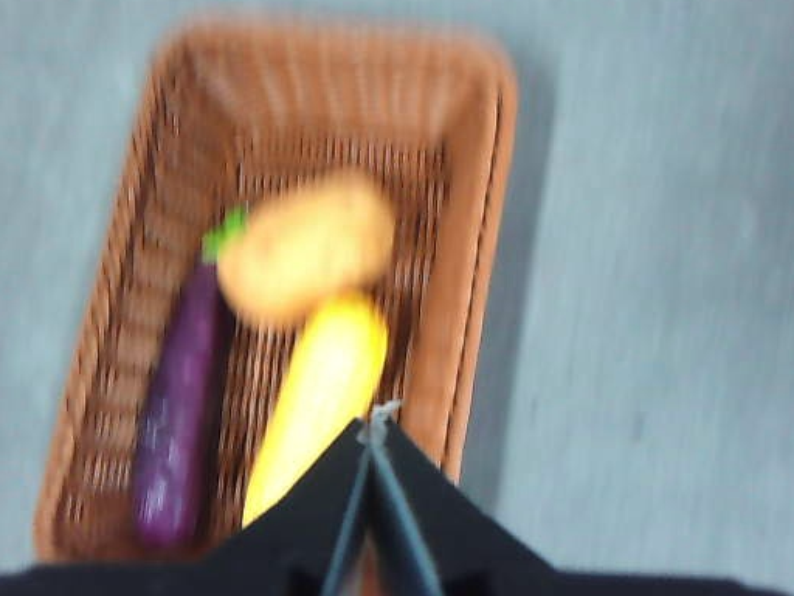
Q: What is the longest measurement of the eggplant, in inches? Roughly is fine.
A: 6 inches.
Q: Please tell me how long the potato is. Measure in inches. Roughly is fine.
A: 4 inches.
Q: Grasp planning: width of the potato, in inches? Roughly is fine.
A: 2 inches.
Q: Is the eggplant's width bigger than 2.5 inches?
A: No.
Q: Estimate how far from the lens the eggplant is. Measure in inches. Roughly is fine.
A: 13 inches.
